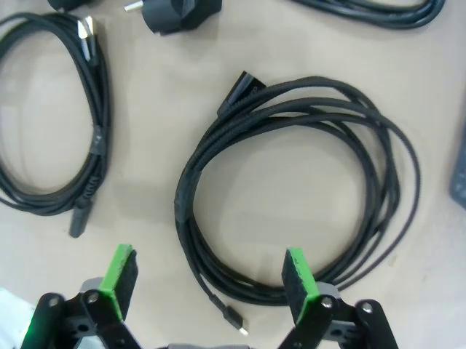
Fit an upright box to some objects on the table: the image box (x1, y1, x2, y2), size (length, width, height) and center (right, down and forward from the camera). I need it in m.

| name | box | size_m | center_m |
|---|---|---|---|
| coiled black cable | [175, 77, 421, 328] | [0.178, 0.169, 0.022] | [0.050, 0.025, 0.169] |

